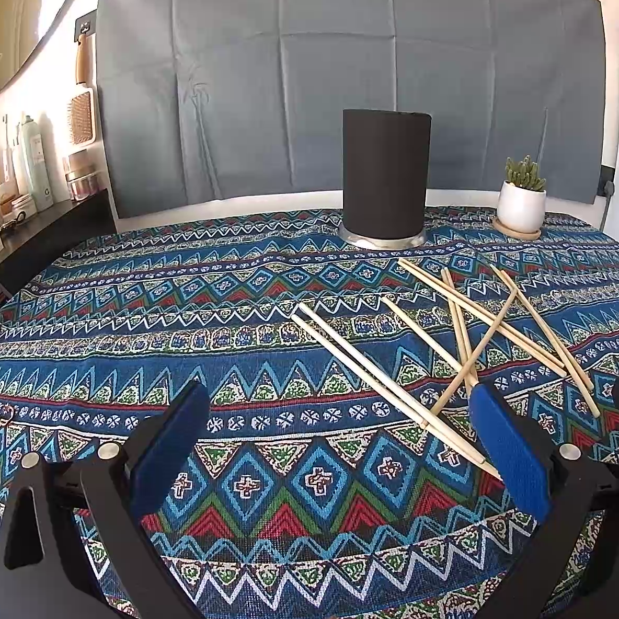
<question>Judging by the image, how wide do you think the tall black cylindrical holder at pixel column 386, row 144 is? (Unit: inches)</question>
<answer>Close to 3.9 inches.</answer>
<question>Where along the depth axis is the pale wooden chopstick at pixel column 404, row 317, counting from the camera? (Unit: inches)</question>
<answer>10.2 inches or so.</answer>
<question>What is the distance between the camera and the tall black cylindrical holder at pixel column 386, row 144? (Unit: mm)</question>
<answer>I'd say 322 millimeters.</answer>
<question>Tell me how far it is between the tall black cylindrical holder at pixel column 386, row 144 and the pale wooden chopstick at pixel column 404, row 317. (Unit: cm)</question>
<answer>I'd say 19.2 centimeters.</answer>
